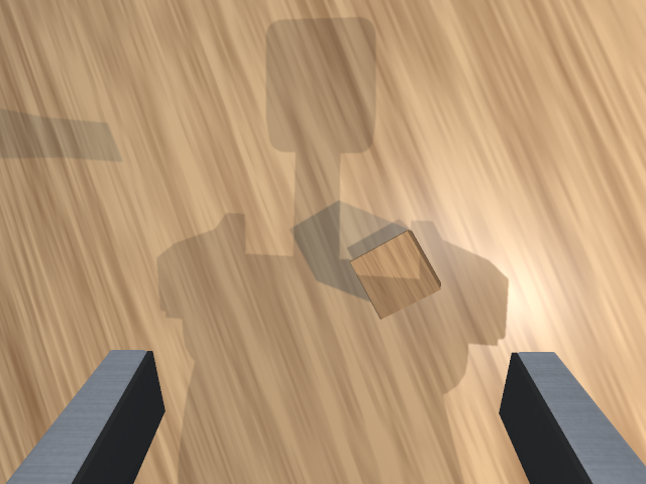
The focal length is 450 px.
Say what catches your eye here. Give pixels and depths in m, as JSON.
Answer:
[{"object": "block", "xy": [396, 274], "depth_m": 0.203}]

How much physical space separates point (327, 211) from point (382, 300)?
6.2cm

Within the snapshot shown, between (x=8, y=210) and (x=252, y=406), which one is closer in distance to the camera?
(x=252, y=406)

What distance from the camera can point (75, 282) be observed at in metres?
0.29

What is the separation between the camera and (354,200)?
0.24 meters

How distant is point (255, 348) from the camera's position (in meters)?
0.26

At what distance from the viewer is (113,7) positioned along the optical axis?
27.5cm

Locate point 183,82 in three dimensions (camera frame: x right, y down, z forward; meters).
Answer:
(-0.082, -0.094, 0.263)

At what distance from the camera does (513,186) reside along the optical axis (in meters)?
0.22

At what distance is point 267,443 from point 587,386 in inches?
6.59

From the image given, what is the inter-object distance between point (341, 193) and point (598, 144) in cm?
12.3

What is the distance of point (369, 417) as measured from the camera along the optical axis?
23.8 centimetres

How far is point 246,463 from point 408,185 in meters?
0.18

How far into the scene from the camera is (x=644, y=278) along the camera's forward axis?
20.4 centimetres

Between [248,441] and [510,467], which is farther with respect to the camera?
[248,441]

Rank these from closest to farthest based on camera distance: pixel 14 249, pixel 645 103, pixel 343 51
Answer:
pixel 645 103 → pixel 343 51 → pixel 14 249

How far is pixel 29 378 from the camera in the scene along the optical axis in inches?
11.72

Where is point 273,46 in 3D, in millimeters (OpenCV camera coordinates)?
(-28, -108, 248)
